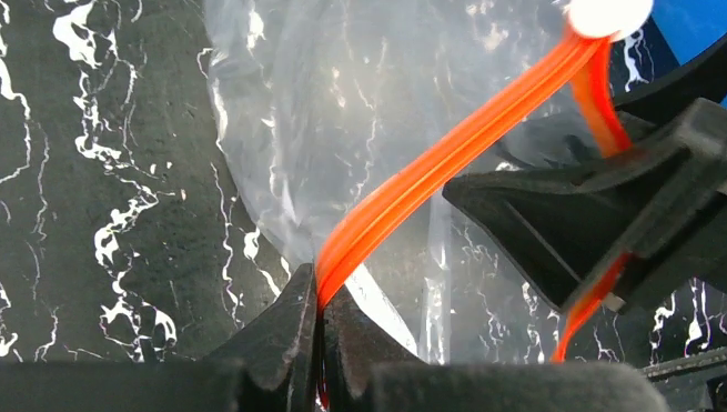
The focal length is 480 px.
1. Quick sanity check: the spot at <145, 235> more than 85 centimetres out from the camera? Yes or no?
no
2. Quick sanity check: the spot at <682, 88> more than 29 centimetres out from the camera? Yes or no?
no
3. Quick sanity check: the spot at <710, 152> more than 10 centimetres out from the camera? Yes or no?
yes
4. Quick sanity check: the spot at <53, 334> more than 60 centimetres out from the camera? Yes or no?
no
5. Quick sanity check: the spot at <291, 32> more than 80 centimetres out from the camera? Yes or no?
no
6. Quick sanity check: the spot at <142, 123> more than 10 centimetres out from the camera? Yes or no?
yes
